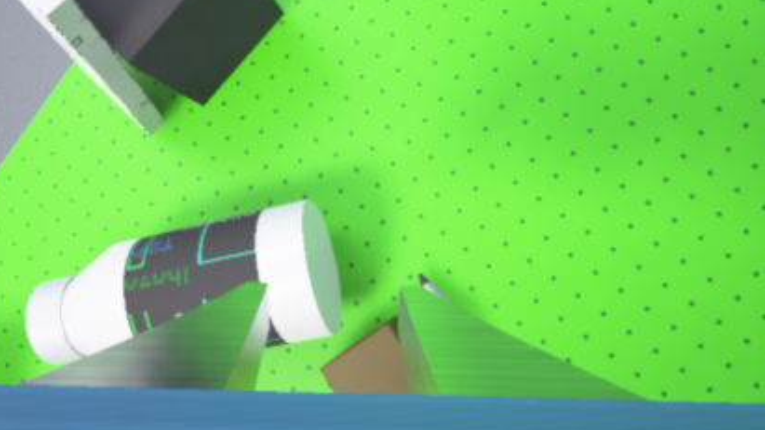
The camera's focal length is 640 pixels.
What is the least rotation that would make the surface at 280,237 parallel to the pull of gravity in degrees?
61
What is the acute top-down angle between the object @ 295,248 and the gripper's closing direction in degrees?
13
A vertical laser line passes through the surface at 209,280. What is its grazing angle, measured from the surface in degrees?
84
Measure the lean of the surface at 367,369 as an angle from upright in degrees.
90
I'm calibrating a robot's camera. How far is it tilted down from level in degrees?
82
